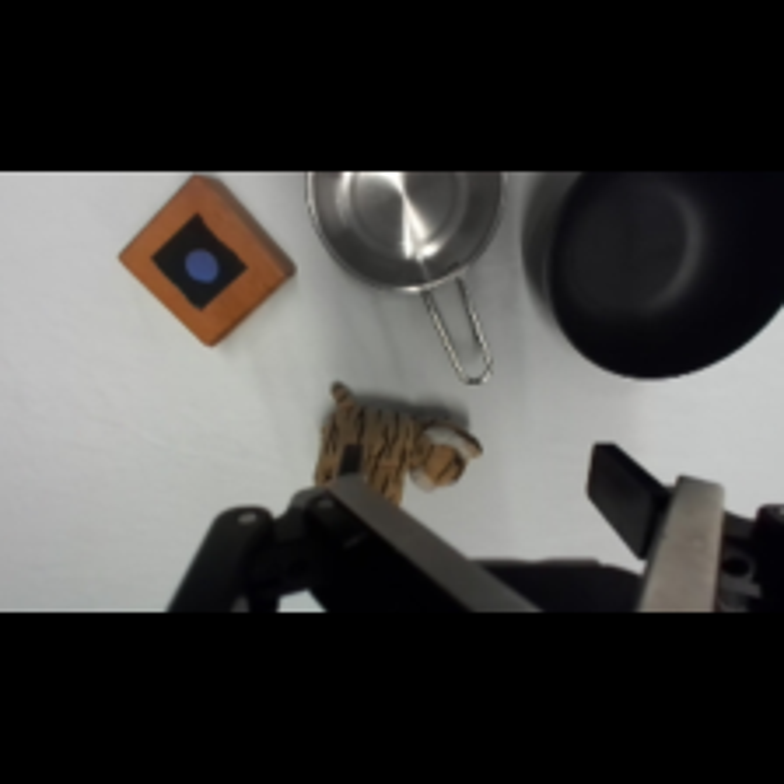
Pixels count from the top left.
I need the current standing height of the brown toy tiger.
Approximately 6.4 cm
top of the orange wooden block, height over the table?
Approximately 3.7 cm
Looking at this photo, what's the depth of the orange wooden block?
Approximately 30.5 cm
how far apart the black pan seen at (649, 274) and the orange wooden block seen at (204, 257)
Approximately 35.0 cm
